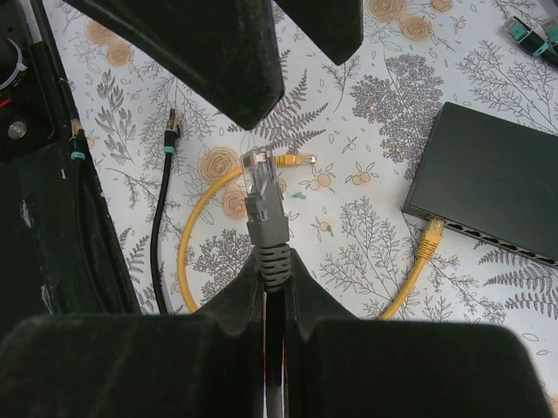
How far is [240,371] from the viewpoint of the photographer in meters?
0.052

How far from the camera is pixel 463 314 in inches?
10.89

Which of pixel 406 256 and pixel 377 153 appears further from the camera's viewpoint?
pixel 377 153

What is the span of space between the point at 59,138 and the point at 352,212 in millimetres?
305

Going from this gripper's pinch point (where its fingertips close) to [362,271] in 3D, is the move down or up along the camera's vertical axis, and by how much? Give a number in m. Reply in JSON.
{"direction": "down", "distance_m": 0.031}

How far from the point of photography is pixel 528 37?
313mm

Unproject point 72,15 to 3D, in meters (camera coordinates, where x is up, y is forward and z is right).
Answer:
(0.223, 0.381, -0.233)

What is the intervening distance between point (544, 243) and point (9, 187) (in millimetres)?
485

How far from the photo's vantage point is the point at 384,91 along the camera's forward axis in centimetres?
32.6

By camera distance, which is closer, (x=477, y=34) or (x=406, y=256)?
(x=406, y=256)

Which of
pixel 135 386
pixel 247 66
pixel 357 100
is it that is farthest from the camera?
pixel 357 100

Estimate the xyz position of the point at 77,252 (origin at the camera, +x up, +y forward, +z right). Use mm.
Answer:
(-38, 320, -190)

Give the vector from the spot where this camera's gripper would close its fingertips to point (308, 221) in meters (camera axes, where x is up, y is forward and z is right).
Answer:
(0.011, 0.156, 0.027)

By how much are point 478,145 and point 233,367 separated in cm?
29.7

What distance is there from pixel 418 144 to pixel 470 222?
86 millimetres

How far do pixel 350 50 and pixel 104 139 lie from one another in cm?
29.2

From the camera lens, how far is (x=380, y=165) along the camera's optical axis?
31.1 cm

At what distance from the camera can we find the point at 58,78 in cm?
36.0

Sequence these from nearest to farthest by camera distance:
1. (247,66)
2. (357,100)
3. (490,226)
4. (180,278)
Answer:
(247,66) → (490,226) → (180,278) → (357,100)

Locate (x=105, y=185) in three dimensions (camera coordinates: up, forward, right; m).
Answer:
(0.026, 0.330, -0.169)

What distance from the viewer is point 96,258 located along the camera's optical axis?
316 millimetres

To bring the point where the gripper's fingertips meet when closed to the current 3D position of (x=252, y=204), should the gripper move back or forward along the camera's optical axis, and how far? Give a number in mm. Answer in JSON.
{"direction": "back", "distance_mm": 50}

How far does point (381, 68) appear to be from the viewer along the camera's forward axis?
332 mm

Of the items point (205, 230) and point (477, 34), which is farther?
point (477, 34)

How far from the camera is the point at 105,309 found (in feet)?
0.998

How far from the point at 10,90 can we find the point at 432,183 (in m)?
0.427

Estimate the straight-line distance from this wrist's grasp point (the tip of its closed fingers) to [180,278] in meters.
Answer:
0.177
